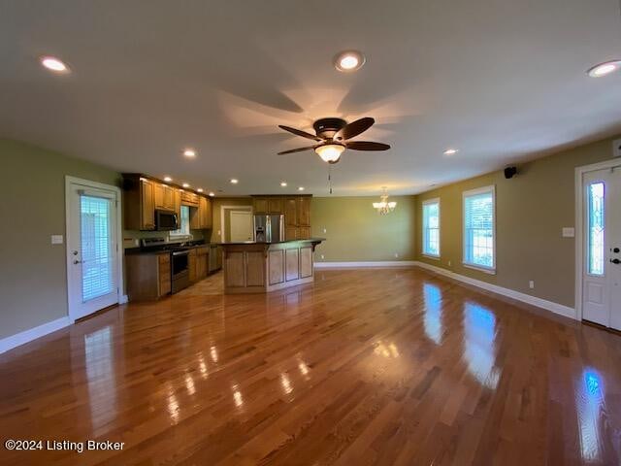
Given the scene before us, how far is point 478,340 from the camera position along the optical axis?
3.00 meters

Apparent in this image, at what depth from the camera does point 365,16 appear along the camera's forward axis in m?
1.31

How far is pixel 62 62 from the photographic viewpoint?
162 centimetres

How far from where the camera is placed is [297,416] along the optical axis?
1850 mm

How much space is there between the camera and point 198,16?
51.1 inches

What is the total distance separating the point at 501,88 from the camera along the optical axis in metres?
2.02

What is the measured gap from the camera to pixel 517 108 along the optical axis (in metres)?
2.36

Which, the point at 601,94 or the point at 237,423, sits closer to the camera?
the point at 237,423

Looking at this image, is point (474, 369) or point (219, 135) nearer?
point (474, 369)

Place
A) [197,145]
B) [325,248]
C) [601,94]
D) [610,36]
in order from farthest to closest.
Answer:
[325,248] → [197,145] → [601,94] → [610,36]

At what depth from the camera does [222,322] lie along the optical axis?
3725mm

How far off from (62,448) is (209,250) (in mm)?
6049

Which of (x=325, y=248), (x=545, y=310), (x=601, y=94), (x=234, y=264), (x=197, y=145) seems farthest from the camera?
(x=325, y=248)

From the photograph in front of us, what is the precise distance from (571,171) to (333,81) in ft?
13.2

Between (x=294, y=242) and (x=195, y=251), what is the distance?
8.59 feet

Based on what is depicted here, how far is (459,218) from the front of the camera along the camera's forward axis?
6.29 m

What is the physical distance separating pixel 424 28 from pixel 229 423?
271 cm

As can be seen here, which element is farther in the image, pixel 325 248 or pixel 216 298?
pixel 325 248

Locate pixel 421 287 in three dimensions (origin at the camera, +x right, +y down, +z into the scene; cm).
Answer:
(243, 120, 566)

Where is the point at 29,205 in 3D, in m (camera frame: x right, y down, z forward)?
(-3.50, -0.34, 3.22)

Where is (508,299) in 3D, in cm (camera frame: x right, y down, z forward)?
(357, 120, 466)

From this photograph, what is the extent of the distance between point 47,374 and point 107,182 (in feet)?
10.5

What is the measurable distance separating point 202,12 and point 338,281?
231 inches
